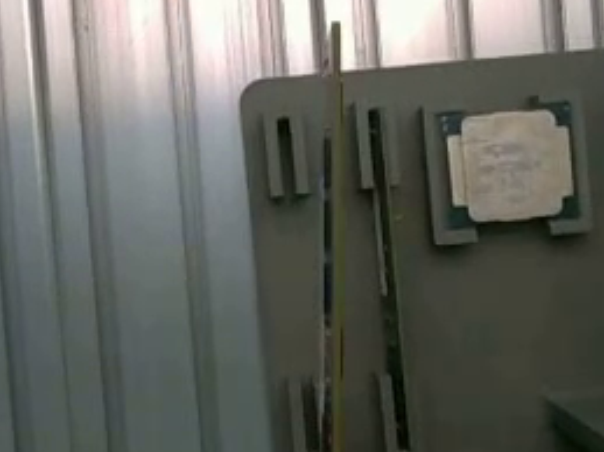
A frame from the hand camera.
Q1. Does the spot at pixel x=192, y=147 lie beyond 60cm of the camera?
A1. no

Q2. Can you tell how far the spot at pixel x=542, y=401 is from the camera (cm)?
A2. I'd estimate 38.6cm.

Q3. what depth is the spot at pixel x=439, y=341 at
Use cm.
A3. About 38.4cm.

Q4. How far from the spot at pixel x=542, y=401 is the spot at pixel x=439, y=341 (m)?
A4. Just about 0.050m.

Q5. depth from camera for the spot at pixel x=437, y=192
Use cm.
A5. I'd say 37.4cm.

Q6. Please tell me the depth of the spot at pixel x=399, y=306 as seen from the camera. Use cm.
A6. That's 38.3cm.

